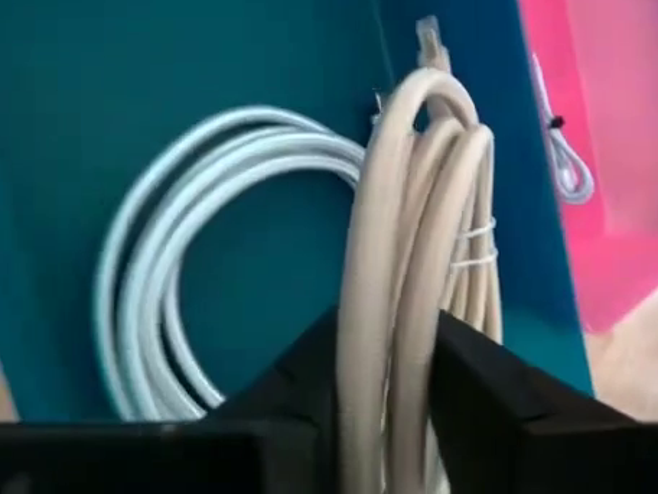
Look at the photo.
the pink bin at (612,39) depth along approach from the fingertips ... 25.0 centimeters.
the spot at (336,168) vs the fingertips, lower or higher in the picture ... Higher.
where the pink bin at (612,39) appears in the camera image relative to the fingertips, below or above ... Above.
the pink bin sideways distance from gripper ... Right by 17.8 centimeters.
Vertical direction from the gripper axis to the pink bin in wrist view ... Up.
